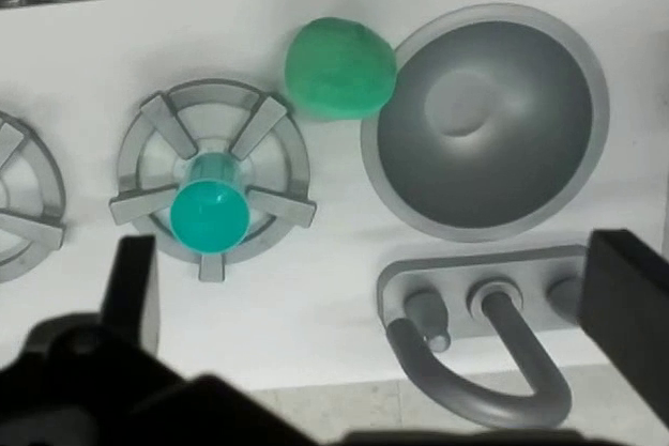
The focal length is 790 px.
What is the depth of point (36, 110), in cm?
55.3
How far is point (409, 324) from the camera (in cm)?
51.9
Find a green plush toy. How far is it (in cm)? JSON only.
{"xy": [341, 68], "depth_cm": 49.2}
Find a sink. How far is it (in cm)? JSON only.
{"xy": [505, 137], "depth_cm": 55.0}
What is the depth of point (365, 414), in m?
1.26
